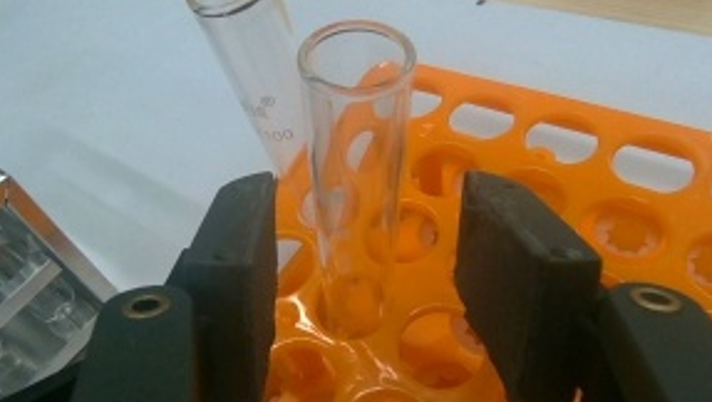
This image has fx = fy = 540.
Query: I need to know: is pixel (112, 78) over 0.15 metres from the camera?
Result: yes
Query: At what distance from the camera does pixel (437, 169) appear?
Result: Roughly 0.150 metres.
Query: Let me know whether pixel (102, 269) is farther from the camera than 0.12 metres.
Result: yes
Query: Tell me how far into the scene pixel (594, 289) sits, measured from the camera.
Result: Approximately 0.075 metres.
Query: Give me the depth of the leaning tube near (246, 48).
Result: About 0.092 metres.
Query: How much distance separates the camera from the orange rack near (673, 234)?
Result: Estimated at 0.122 metres.
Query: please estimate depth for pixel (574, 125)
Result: That's 0.148 metres.
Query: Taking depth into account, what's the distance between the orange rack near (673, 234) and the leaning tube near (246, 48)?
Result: I get 0.100 metres.
